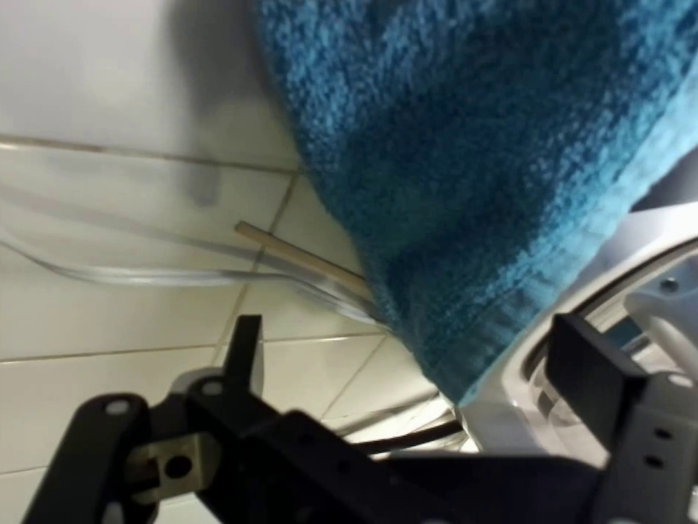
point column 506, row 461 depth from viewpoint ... 3.8 inches
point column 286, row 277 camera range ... 9.8 inches
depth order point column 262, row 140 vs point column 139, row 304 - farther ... point column 139, row 304
